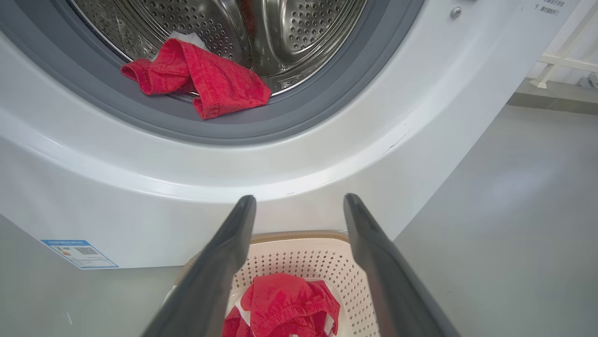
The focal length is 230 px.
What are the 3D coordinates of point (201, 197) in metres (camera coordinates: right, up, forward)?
(-0.126, -0.022, 0.294)

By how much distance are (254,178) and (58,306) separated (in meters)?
0.452

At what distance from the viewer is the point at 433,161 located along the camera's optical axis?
291 millimetres

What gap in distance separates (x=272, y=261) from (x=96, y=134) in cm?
31.0

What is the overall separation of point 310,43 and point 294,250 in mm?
444

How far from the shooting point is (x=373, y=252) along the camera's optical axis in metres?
0.074

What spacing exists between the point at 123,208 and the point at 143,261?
0.167m

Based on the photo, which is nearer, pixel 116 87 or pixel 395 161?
pixel 116 87

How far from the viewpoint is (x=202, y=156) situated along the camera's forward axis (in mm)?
266

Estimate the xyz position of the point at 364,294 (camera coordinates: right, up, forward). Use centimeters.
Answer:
(10.9, -18.8, 37.2)

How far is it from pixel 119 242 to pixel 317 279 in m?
0.354

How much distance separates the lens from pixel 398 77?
0.223 meters

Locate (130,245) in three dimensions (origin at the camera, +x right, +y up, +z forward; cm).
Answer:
(-26.9, -10.4, 35.8)

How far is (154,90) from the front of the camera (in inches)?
9.36

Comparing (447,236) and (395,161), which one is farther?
(447,236)

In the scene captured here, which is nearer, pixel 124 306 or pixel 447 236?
pixel 124 306

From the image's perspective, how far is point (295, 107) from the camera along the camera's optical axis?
24.1 centimetres

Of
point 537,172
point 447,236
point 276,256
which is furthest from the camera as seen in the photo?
point 537,172

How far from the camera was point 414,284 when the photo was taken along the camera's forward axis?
2.40 inches

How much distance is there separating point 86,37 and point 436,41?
0.337 m

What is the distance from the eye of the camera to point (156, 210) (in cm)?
29.7

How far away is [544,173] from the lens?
0.822 metres

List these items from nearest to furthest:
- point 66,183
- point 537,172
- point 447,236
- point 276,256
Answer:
1. point 66,183
2. point 276,256
3. point 447,236
4. point 537,172
